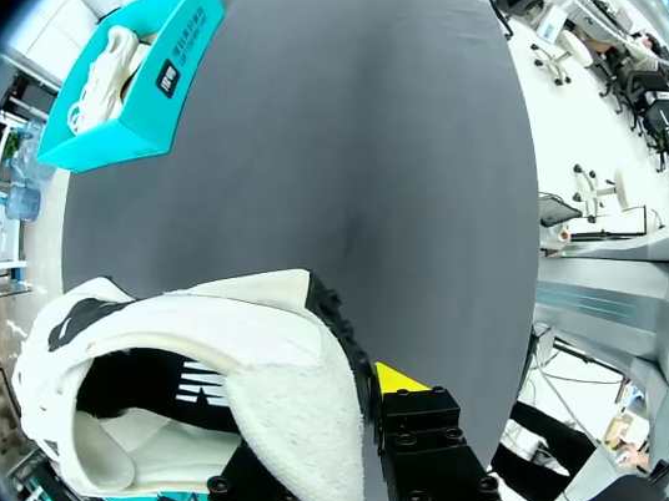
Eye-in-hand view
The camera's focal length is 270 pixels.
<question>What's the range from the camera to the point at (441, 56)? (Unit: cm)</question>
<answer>It's about 37.7 centimeters away.</answer>
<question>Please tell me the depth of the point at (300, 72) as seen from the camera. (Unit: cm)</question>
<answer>Roughly 36.7 centimeters.</answer>
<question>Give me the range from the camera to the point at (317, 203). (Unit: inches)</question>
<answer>Roughly 14.4 inches from the viewpoint.</answer>
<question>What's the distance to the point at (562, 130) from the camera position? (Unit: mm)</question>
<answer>I'd estimate 1202 millimeters.</answer>
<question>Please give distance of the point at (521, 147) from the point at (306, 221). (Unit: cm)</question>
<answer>It's about 41.7 centimeters.</answer>
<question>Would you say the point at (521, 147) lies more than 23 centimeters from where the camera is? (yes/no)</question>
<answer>yes</answer>
